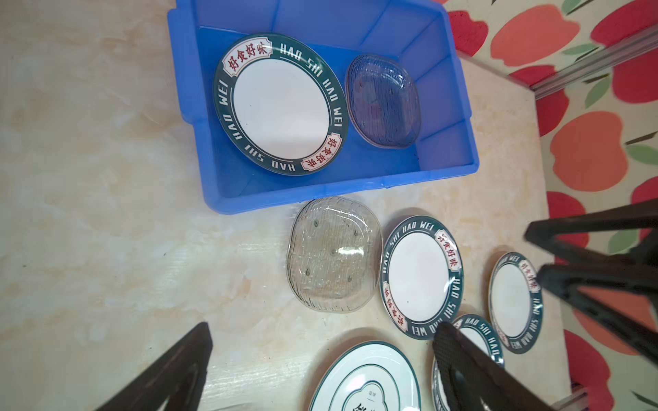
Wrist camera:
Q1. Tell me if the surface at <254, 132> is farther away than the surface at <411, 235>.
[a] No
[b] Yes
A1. [a] No

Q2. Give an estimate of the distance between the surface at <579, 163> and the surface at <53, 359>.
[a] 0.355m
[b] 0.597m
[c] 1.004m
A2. [c] 1.004m

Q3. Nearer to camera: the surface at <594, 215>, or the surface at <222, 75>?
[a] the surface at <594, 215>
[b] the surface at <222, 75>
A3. [a] the surface at <594, 215>

